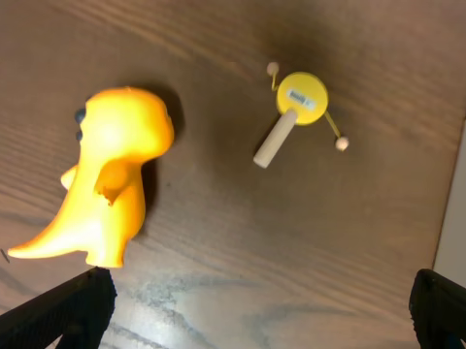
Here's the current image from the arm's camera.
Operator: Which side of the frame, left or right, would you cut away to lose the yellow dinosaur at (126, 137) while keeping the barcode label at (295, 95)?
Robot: left
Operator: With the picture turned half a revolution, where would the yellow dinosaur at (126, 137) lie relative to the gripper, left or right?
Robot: right
